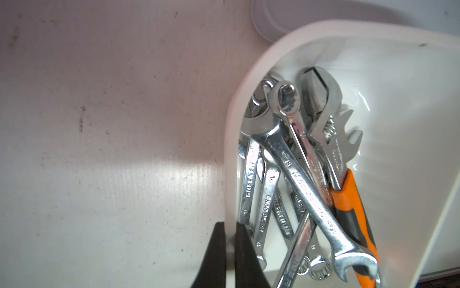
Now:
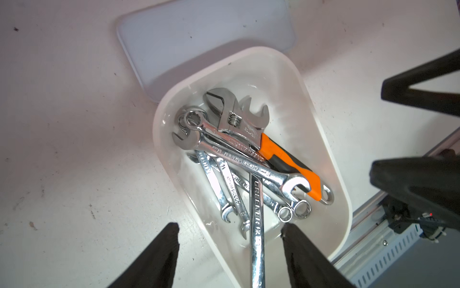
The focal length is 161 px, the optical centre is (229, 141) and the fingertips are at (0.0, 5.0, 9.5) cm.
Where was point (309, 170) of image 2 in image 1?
[375, 247]
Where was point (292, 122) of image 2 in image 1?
[382, 173]
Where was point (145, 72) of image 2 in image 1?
out of view
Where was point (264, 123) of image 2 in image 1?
[349, 155]
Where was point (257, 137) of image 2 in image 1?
[341, 173]
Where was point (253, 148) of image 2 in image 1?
[327, 181]
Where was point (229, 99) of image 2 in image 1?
[335, 98]
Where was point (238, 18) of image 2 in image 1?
out of view
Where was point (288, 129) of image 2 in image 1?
[368, 178]
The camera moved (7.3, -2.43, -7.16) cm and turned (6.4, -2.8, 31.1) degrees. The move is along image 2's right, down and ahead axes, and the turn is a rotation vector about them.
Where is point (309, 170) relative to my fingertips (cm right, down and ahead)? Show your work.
In image 1: (375, 247)
Lens distortion: small
Without the rotation = (375, 247) rotated by (-6.4, 2.8, -31.1) degrees = (442, 174)
Parallax in x = 442 - 309 = 133 px
Pixels from centre = 442 - 229 = 213 px
Depth = (focal length * move right - pixels from centre * move ahead) / parallax = (161 * 7.3 - 213 * (-7.16)) / 133 = (1175.3 - (-1525.08)) / 133 = 2700.38 / 133 = 20.3 cm
Right of the camera ~ 10.1 cm
Down from the camera ~ 3.4 cm
From the fingertips = (right, down, depth) - fingertips = (10.1, 3.4, 20.3) - (0.0, 5.0, 9.5) = (10.1, -1.6, 10.8) cm
Between the fingers? no
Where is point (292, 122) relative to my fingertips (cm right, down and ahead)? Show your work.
In image 1: (382, 173)
Lens distortion: small
Without the rotation = (382, 173) rotated by (-6.4, 2.8, -31.1) degrees = (396, 102)
Parallax in x = 396 - 292 = 104 px
Pixels from centre = 396 - 229 = 167 px
Depth = (focal length * move right - pixels from centre * move ahead) / parallax = (161 * 7.3 - 167 * (-7.16)) / 104 = (1175.3 - (-1195.72)) / 104 = 2371.02 / 104 = 22.8 cm
Right of the camera = (x - centre x) * depth / focal length = (292 - 229) * 22.8 / 161 = 8.9 cm
Down from the camera = (y - centre y) * depth / focal length = (122 - 141) * 22.8 / 161 = -2.7 cm
From the fingertips = (right, down, depth) - fingertips = (8.9, -2.7, 22.8) - (0.0, 5.0, 9.5) = (8.9, -7.7, 13.3) cm
Between the fingers? no
